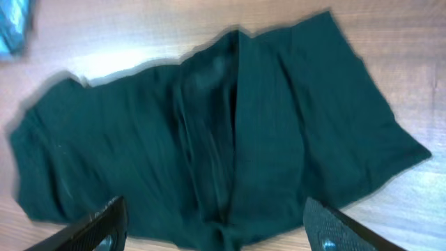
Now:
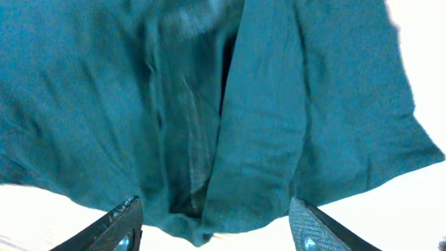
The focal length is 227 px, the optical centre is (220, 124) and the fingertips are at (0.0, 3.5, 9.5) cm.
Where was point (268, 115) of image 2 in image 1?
[271, 141]
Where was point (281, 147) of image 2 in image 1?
[285, 164]
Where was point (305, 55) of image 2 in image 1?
[293, 91]
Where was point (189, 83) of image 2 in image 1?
[207, 125]
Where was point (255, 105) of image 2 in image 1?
[259, 134]
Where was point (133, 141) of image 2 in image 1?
[171, 177]
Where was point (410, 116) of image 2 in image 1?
[393, 123]
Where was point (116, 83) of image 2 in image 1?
[155, 133]
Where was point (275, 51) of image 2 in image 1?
[268, 91]
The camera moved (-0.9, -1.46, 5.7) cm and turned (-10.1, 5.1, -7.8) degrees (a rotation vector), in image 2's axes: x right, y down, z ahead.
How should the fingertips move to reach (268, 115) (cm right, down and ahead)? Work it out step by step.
In image 1: (271, 141)
Lens distortion: small
Without the rotation = (271, 141) rotated by (10.1, -5.1, 7.8) degrees = (250, 106)
Shift in x = 250 - 268 = -18 px
Pixels from centre = 250 - 220 = 30 px
Depth = (focal length × move right - pixels from centre × move ahead) / shift = (227 × (-0.9) - 30 × 5.7) / (-18) = (-204.3 - 171) / (-18) = -375.3 / (-18) = 20.9 cm
Right of the camera = (x - centre x) × depth / focal length = (268 - 220) × 20.9 / 227 = 4.4 cm
Down from the camera = (y - centre y) × depth / focal length = (115 - 124) × 20.9 / 227 = -0.8 cm
Offset = (right, down, depth) - fingertips = (4.4, -0.8, 20.9) - (0.0, 3.5, 9.5) = (4.4, -4.3, 11.4) cm
If I closed now, would that point be between the fingertips? no
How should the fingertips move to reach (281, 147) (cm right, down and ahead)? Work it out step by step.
In image 1: (285, 164)
Lens distortion: small
Without the rotation = (285, 164) rotated by (10.1, -5.1, 7.8) degrees = (260, 130)
Shift in x = 260 - 281 = -21 px
Pixels from centre = 260 - 220 = 40 px
Depth = (focal length × move right - pixels from centre × move ahead) / shift = (227 × (-0.9) - 40 × 5.7) / (-21) = (-204.3 - 228) / (-21) = -432.3 / (-21) = 20.6 cm
Right of the camera = (x - centre x) × depth / focal length = (281 - 220) × 20.6 / 227 = 5.5 cm
Down from the camera = (y - centre y) × depth / focal length = (147 - 124) × 20.6 / 227 = 2.1 cm
Offset = (right, down, depth) - fingertips = (5.5, 2.1, 20.6) - (0.0, 3.5, 9.5) = (5.5, -1.4, 11.1) cm
If I closed now, would that point be between the fingertips? no
